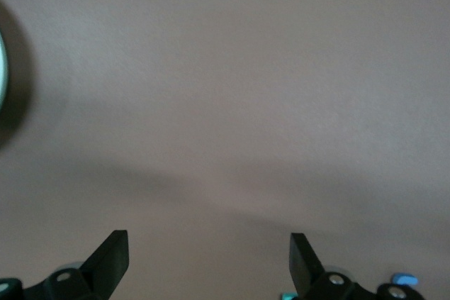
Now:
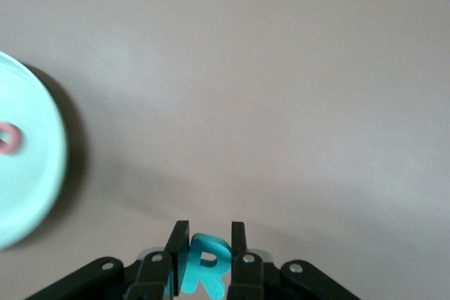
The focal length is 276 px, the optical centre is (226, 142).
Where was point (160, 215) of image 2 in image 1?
[113, 113]
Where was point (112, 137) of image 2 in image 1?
[53, 39]
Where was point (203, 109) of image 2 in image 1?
[141, 3]
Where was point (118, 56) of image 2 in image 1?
out of view
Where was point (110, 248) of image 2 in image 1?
[68, 151]
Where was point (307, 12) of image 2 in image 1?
out of view
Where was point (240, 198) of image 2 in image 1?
[188, 88]
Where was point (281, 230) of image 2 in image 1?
[231, 113]
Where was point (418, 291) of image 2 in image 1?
[357, 155]
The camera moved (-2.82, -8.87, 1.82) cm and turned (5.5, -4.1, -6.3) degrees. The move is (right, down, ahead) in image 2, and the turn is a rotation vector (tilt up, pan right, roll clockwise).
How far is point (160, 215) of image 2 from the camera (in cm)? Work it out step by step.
Match in image 1: (113, 113)
Lens distortion: small
With the camera's turn undone = (113, 113) rotated by (-5.5, 4.1, 6.3) degrees = (138, 129)
Disparity in y = 129 − 215 = -86 px
Pixels from centre = 129 − 142 = -13 px
Depth = (focal length × move down − pixels from centre × move ahead) / disparity = (276 × (-8.87) − (-13) × 1.82) / (-86) = (-2448.12 − (-23.66)) / (-86) = -2424.46 / (-86) = 28.2 cm
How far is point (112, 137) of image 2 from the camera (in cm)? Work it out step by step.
Match in image 1: (53, 39)
Lens distortion: small
With the camera's turn undone = (53, 39) rotated by (-5.5, 4.1, 6.3) degrees = (94, 56)
Disparity in y = 56 − 137 = -81 px
Pixels from centre = 56 − 142 = -86 px
Depth = (focal length × move down − pixels from centre × move ahead) / disparity = (276 × (-8.87) − (-86) × 1.82) / (-81) = (-2448.12 − (-156.52)) / (-81) = -2291.6 / (-81) = 28.3 cm
